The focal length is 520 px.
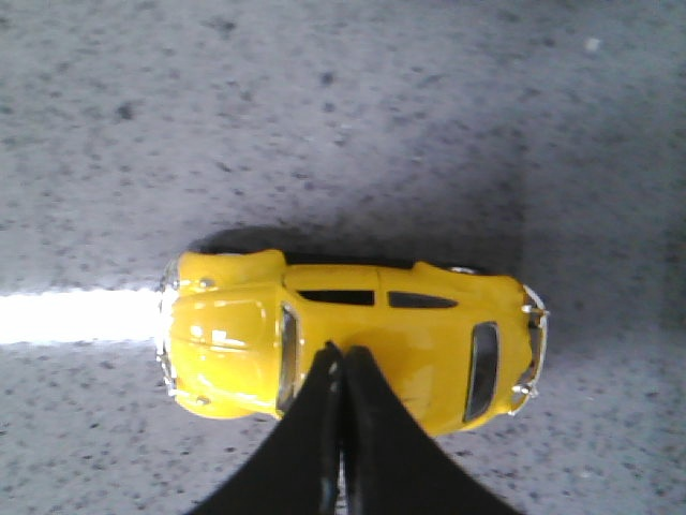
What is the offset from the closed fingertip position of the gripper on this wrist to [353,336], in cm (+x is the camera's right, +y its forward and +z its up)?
(0.1, 0.9, 1.0)

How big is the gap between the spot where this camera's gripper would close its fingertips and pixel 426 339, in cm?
2.4

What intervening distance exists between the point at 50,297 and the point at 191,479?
74 mm

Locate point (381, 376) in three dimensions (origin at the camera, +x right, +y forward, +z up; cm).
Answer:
(0.7, 10.0, -2.5)

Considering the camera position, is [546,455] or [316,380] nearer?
[316,380]

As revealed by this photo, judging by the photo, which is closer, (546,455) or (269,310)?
(269,310)

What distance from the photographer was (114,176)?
6.32 inches

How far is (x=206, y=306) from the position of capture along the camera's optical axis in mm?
133

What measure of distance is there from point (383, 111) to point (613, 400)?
12.1 cm

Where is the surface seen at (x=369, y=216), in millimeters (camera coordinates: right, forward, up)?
(7, 164, 9)

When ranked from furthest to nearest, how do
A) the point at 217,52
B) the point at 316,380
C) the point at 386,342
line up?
the point at 217,52 > the point at 386,342 > the point at 316,380

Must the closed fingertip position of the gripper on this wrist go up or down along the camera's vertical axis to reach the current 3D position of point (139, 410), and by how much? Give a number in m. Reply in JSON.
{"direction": "down", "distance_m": 0.021}

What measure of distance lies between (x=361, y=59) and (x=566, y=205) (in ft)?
0.254

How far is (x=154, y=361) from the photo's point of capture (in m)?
0.169

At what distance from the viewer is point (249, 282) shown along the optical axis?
0.136 meters

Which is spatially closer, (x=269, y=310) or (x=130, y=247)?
(x=269, y=310)

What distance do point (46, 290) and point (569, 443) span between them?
0.176 m

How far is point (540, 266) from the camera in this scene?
167 mm

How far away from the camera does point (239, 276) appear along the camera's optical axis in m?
0.137

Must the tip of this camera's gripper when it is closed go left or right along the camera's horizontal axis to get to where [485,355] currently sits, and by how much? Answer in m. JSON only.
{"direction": "right", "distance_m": 0.034}

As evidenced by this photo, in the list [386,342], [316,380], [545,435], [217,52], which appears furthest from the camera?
[545,435]

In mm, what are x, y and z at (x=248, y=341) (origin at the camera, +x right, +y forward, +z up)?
(-25, 130, -24)

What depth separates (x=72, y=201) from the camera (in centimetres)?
16.1

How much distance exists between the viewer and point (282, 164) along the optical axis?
161 mm

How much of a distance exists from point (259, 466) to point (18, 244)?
0.130m

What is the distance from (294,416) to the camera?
86 mm

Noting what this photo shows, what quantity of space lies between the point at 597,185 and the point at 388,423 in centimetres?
11.6
